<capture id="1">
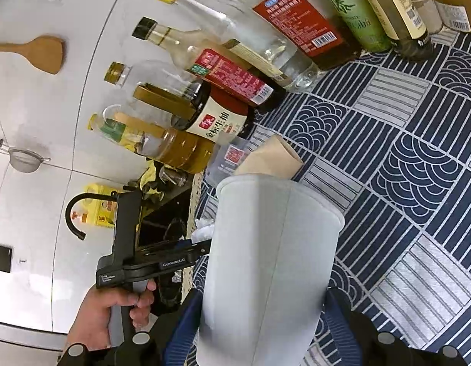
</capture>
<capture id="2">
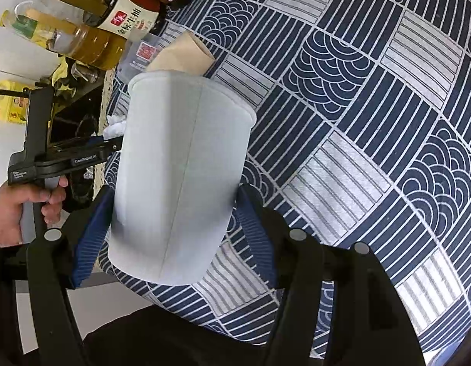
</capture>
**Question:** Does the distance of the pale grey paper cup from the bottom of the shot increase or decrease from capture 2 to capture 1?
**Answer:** decrease

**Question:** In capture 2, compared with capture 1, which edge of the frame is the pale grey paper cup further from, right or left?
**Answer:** right

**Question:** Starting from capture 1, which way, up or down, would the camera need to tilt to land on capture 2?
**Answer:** down

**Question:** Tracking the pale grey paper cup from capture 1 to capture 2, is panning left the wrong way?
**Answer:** no

